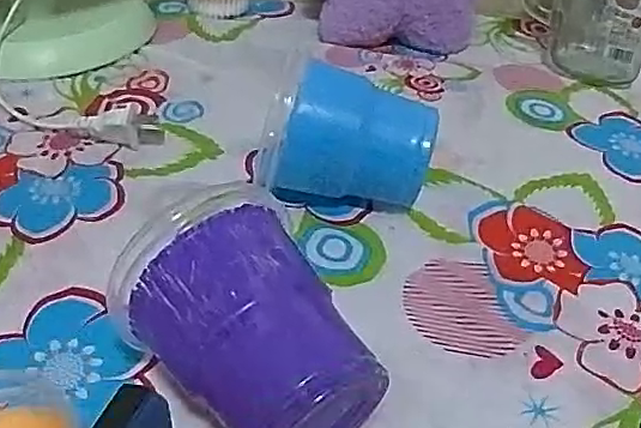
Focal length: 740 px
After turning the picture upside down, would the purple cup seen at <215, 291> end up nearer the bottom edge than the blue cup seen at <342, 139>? No.
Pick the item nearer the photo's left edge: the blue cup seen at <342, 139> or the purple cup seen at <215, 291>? The purple cup.
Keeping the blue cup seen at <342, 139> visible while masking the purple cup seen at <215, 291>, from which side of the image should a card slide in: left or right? Left.
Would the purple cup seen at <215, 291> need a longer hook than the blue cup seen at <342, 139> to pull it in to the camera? No.
